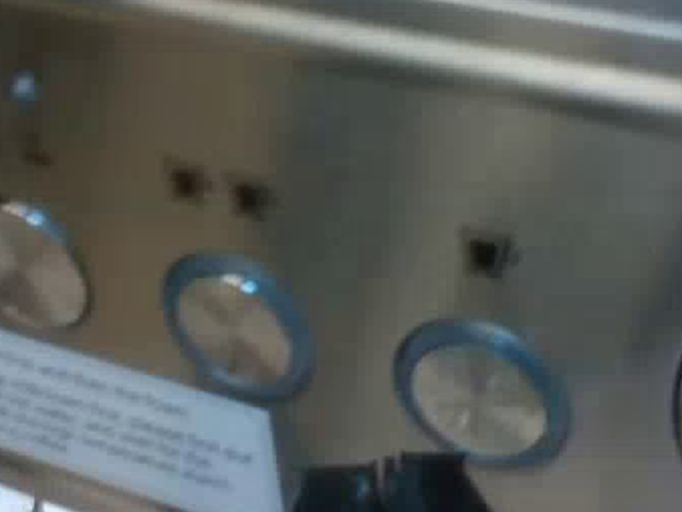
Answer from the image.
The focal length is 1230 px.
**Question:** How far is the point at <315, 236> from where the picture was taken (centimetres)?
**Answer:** 12.8 cm

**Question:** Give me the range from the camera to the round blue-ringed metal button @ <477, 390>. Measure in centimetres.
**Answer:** 13.1 cm

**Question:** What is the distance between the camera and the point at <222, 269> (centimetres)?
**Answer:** 13.8 cm

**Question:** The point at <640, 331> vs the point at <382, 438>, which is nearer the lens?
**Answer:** the point at <640, 331>

